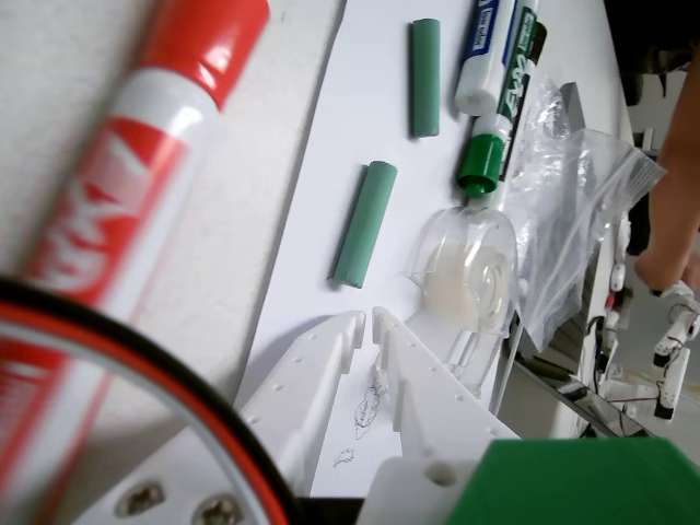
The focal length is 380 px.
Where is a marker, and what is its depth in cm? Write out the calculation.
Position in the image: (482, 76)
Opposite edges: (467, 52), (506, 60)
Apparent size = sqrt((506 - 467)**2 + (60 - 52)**2) = 40 px
Physical size ~ 1.7 cm
Depth = focal length * physical size / apparent size = 380 * 1.7 / 40 = 16.1 cm
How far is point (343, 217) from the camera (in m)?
0.123
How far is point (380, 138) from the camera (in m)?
0.134
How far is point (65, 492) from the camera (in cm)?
7.5
